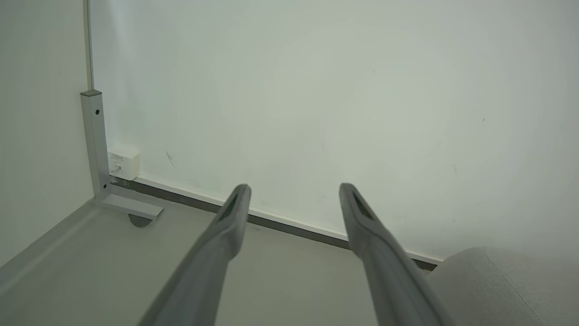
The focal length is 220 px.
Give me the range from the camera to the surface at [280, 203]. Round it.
0.79m
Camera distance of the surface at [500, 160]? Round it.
0.66m
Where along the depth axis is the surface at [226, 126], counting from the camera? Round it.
0.66m
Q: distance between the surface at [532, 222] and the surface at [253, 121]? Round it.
1.05m
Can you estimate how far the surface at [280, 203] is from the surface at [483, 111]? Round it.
0.67m
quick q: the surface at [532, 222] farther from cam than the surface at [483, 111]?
Yep
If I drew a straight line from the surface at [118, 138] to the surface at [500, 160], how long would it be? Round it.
1.22m
